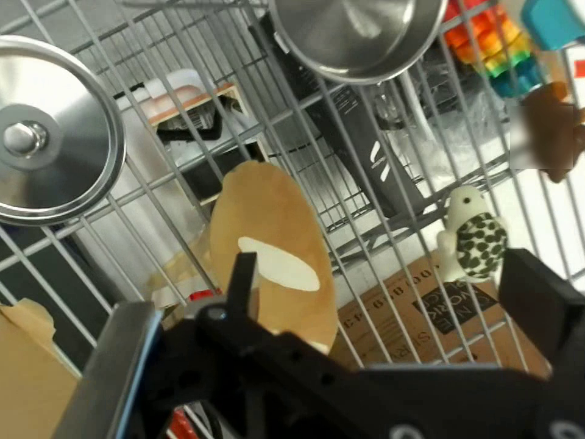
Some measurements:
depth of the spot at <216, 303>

It's about 122 millimetres away.

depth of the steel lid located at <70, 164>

It's about 260 millimetres away.

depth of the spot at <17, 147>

It's about 247 millimetres away.

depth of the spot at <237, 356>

It's about 99 millimetres away.

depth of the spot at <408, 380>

It's about 93 millimetres away.

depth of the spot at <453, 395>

It's about 88 millimetres away.

